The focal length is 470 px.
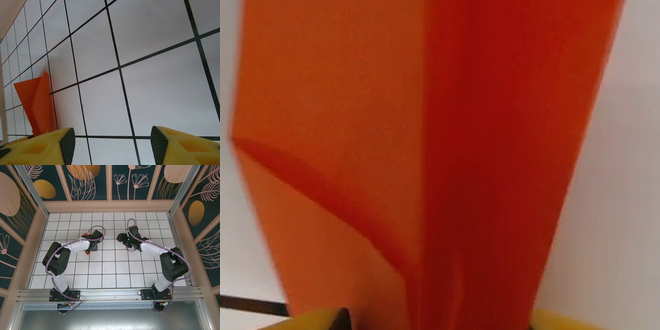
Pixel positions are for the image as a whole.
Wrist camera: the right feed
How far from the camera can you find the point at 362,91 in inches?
4.85

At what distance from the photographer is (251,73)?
5.25 inches

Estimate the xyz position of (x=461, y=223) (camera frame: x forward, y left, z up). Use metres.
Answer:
(0.116, -0.005, -0.014)

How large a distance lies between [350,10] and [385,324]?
0.080m

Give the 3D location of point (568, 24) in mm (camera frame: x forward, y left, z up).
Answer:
(111, -30, 33)

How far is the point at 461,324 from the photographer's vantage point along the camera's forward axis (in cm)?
11.3

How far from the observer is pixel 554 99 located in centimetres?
11.3

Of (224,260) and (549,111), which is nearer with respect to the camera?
(549,111)

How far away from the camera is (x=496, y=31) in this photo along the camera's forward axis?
0.114 metres

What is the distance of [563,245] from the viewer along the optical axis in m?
0.117

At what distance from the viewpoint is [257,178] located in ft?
0.439

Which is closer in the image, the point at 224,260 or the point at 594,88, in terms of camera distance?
the point at 594,88

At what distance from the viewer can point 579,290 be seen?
0.383ft

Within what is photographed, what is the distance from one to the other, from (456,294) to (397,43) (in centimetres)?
6.4

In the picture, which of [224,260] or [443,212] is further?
[224,260]

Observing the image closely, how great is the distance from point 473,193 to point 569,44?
0.042 meters

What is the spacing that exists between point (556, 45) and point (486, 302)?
64mm
